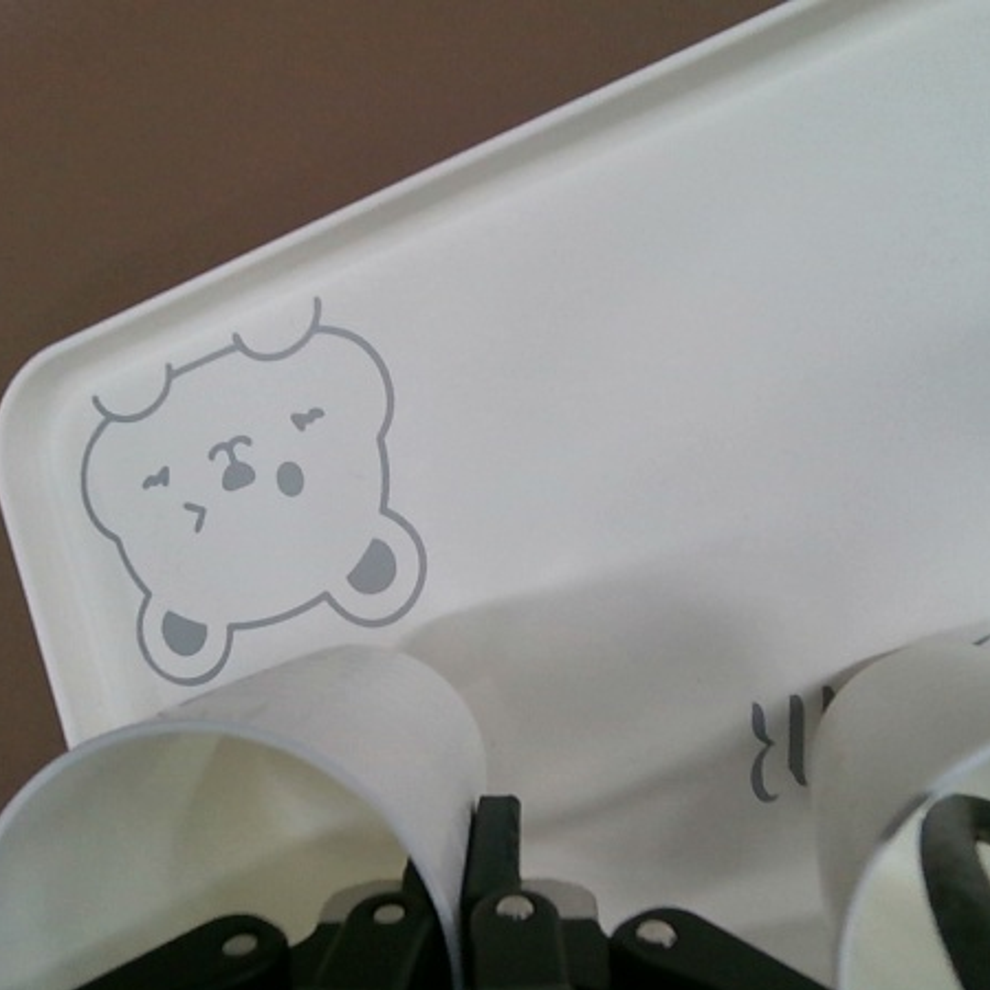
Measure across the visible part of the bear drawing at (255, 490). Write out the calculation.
Actual size ~ 8.0 cm
Opposite edges: (203, 355), (303, 615)
Apparent size = sqrt((303 - 203)**2 + (615 - 355)**2) = 279 px
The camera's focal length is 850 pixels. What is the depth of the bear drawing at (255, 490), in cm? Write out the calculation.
Depth = focal length * actual size / apparent size = 850 * 8.0 / 279 = 24.4 cm
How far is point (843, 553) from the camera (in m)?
0.197
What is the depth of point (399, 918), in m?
0.116
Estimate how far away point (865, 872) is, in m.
0.138
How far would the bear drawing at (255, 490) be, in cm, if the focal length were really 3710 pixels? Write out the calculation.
Depth = focal length * actual size / apparent size = 3710 * 8.0 / 279 = 106.4 cm
